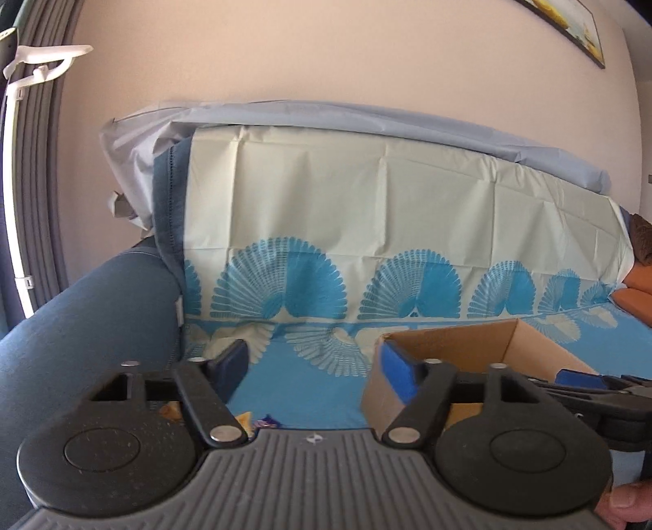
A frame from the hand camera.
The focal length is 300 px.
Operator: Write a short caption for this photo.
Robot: A robotic gripper faces a blue sofa draped with a shell-patterned cloth, with an open cardboard box on the seat.
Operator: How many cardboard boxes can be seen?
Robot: One
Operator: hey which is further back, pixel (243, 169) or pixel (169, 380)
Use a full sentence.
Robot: In this photo, of pixel (243, 169) and pixel (169, 380), the more distant one is pixel (243, 169).
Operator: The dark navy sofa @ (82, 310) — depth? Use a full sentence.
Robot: The dark navy sofa @ (82, 310) is at a depth of 11.4 inches.
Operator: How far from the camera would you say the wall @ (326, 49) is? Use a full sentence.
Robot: The z-distance from the camera to the wall @ (326, 49) is 25.6 inches.
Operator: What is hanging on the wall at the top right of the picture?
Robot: A framed picture
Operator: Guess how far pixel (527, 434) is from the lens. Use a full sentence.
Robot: The camera sees pixel (527, 434) at a depth of 2.0 inches.
